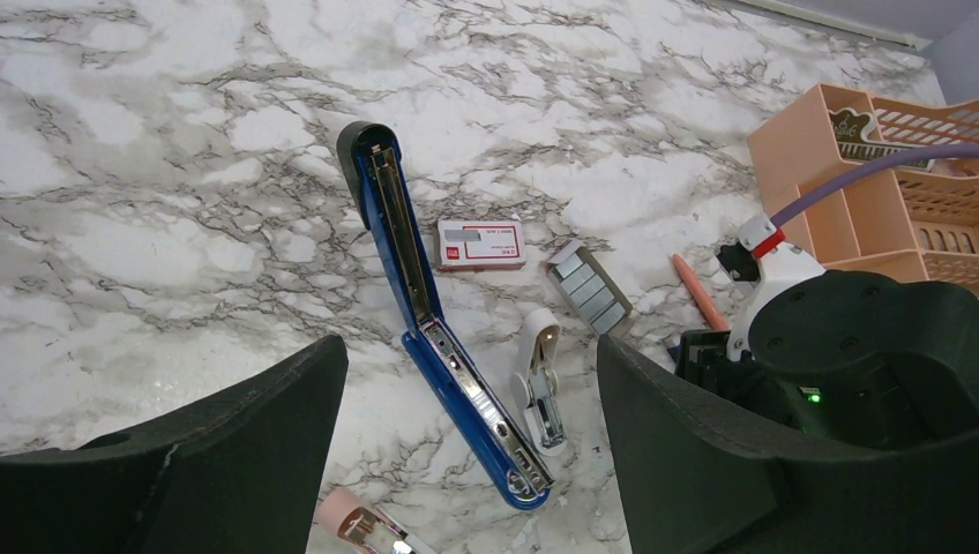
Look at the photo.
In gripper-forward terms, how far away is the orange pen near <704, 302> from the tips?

18.7 centimetres

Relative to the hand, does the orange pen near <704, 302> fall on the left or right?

right

